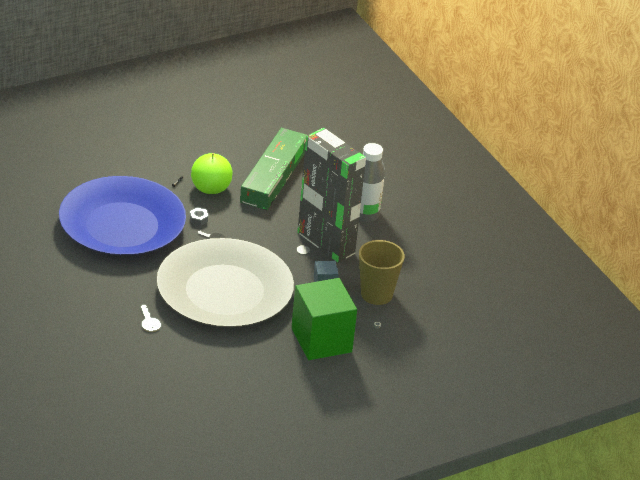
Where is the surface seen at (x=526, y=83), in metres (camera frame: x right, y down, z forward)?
(0.332, -0.252, 3.847)

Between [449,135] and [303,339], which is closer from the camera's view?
[303,339]

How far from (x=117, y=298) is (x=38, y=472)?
390 millimetres

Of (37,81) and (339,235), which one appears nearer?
(339,235)

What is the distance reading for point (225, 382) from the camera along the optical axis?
136.73 inches

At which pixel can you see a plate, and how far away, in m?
[225,282], 3.643 m

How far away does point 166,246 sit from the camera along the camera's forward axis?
3706mm

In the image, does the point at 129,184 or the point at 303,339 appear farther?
the point at 129,184

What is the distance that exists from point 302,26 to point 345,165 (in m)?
0.678

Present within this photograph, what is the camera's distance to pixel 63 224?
369.0 cm

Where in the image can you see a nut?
(198, 216)

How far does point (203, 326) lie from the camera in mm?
3566

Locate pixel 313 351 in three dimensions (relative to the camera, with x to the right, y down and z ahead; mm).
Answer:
(-10, 164, 3516)

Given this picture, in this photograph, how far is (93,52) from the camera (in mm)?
4046

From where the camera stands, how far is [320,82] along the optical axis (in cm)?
408.5

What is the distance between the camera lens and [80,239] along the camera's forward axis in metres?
3.672

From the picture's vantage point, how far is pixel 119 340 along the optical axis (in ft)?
11.569

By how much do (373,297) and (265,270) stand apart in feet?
0.570

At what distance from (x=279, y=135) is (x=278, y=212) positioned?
165 mm
